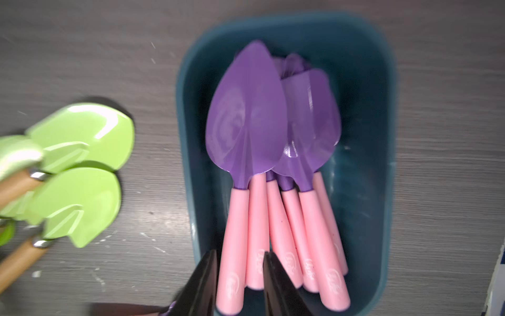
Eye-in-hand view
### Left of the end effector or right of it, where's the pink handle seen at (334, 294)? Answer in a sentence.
Relative to the end effector, the pink handle seen at (334, 294) falls on the right.

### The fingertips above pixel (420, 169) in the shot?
No.

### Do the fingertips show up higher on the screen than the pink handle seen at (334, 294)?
Yes.

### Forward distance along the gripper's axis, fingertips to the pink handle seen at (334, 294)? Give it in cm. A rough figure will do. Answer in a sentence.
Counting only the direction the gripper points, the pink handle seen at (334, 294) is ahead of the jaw tips by 3 centimetres.

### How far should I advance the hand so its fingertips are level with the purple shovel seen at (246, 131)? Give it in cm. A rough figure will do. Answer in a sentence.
Counting only the direction the gripper points, the purple shovel seen at (246, 131) is ahead of the jaw tips by 8 centimetres.

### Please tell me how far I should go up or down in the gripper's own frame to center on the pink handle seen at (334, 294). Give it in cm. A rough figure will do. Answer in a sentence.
The up/down offset of the pink handle seen at (334, 294) from the tool axis, in the gripper's own frame, is 8 centimetres down.

